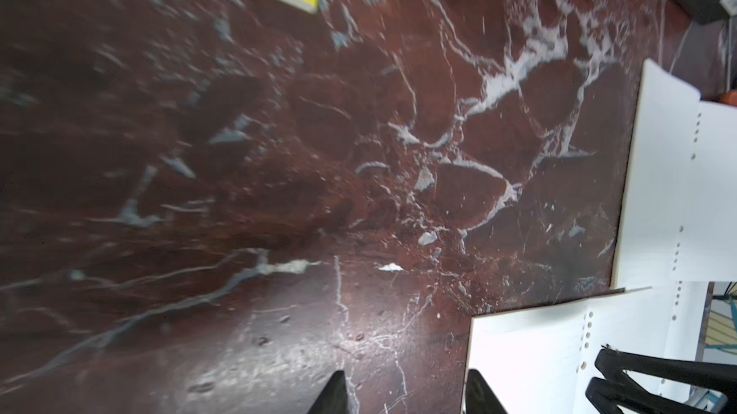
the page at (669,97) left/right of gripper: right
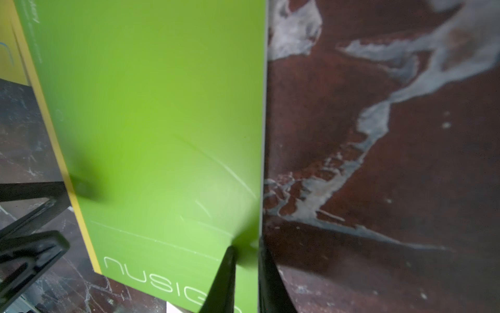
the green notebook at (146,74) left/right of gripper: left
